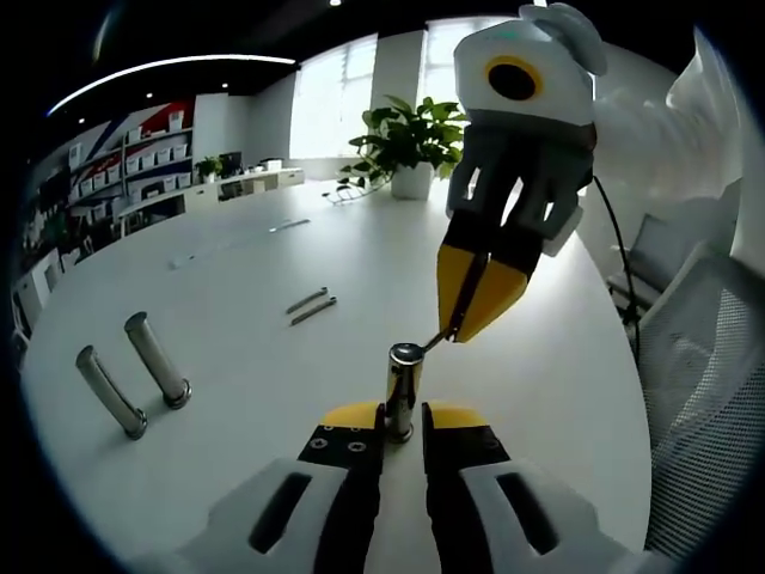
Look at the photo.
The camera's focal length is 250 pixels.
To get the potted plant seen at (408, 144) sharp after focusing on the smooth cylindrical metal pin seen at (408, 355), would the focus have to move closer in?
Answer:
No.
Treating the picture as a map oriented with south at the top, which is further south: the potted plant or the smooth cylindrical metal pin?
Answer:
The potted plant.
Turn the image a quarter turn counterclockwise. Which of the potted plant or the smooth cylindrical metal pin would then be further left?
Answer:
The potted plant.
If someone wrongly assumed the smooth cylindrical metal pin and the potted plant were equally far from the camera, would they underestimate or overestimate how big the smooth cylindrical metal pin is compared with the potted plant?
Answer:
Overestimate.
